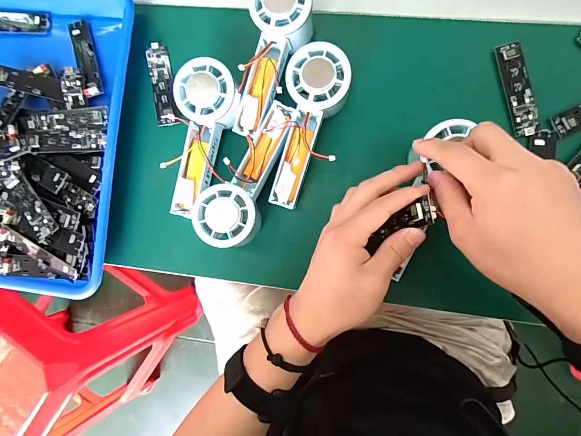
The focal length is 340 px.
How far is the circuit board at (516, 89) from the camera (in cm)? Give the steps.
Edge pixels: (506, 44), (529, 136)
Actual span ≈ 9.4 cm
Span in pixels = sqrt((529 - 506)^2 + (136 - 44)^2) = 95 px
Distance from the camera = focal length * actual span / span in pixels = 340 * 9.4 / 95 = 33.6 cm
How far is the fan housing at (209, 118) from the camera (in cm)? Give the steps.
Edge pixels: (191, 59), (188, 218)
Actual span ≈ 16.3 cm
Span in pixels = sqrt((191 - 188)^2 + (218 - 59)^2) = 159 px
Distance from the camera = focal length * actual span / span in pixels = 340 * 16.3 / 159 = 34.9 cm
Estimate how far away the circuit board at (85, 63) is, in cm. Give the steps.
Edge pixels: (77, 21), (95, 96)
Actual span ≈ 8.8 cm
Span in pixels = sqrt((95 - 77)^2 + (96 - 21)^2) = 77 px
Distance from the camera = focal length * actual span / span in pixels = 340 * 8.8 / 77 = 38.9 cm
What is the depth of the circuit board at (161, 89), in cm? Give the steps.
Edge pixels: (155, 41), (170, 125)
Actual span ≈ 9.5 cm
Span in pixels = sqrt((170 - 155)^2 + (125 - 41)^2) = 85 px
Distance from the camera = focal length * actual span / span in pixels = 340 * 9.5 / 85 = 38.0 cm
